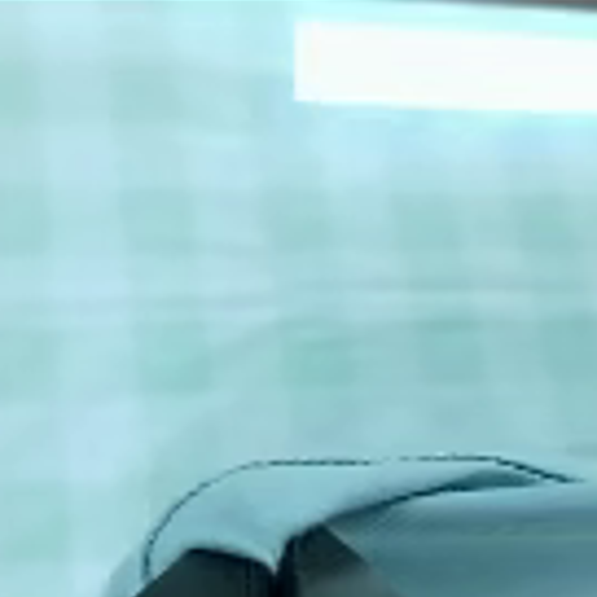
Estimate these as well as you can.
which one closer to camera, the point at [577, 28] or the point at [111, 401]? the point at [111, 401]
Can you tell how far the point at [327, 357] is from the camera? 22 in
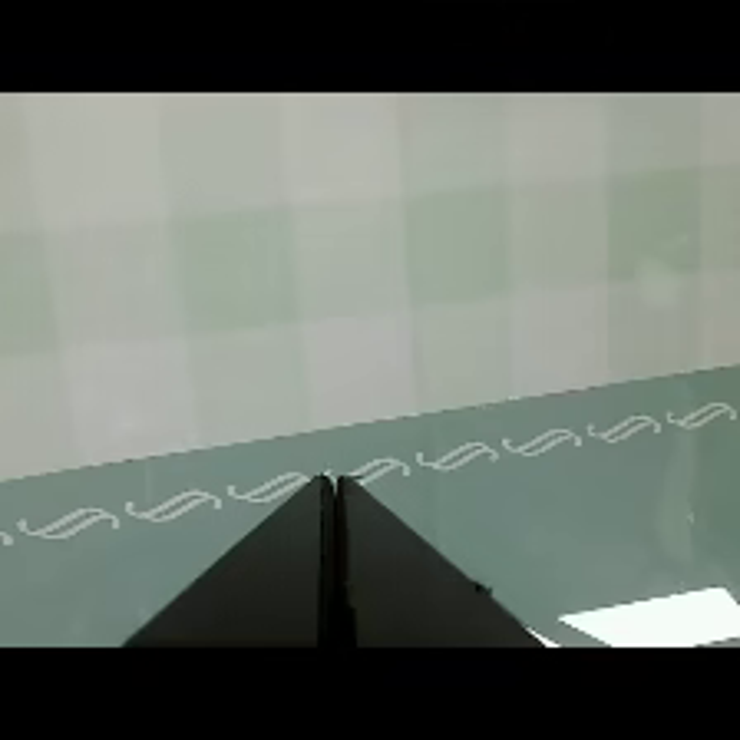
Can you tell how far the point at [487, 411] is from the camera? 12 in
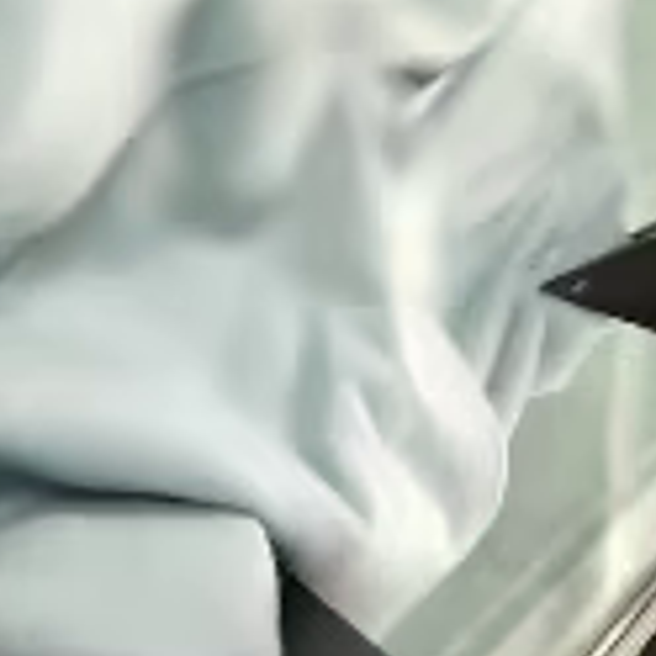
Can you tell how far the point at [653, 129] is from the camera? 23 in
